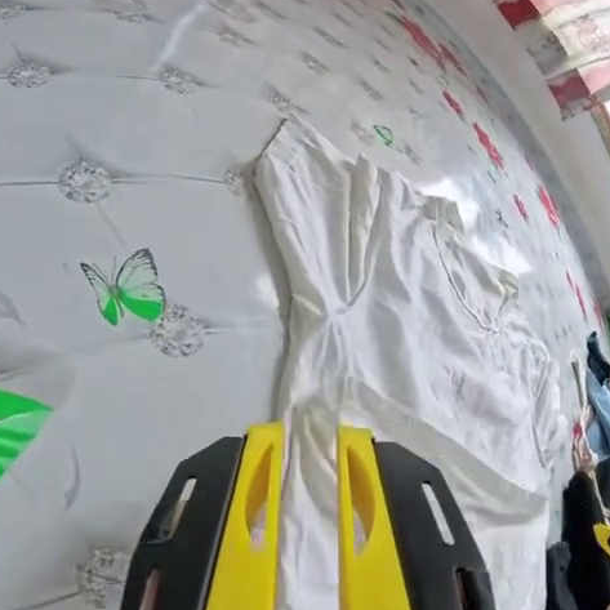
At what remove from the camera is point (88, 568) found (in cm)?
11.8

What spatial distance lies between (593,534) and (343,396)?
2.014 ft

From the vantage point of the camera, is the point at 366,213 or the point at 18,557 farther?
the point at 366,213

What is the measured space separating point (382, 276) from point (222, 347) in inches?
7.10

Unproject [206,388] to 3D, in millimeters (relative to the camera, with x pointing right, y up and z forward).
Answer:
(-55, -44, 193)

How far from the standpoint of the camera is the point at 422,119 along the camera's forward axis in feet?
1.914

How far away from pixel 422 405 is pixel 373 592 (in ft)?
0.887

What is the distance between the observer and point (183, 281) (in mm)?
210

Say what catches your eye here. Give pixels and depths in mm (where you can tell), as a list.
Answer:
- white short sleeve (396, 315): 327 mm
- bed (16, 134)

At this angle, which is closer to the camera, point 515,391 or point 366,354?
point 366,354

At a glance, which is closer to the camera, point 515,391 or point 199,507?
point 199,507

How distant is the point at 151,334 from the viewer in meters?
0.186

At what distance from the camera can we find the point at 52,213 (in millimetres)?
176

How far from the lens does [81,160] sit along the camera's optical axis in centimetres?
19.8

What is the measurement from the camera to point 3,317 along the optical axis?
0.142 metres

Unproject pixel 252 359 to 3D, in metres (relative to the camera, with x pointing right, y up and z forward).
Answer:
(-0.032, -0.032, 0.219)

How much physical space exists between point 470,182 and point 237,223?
1.728ft

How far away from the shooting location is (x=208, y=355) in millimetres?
201
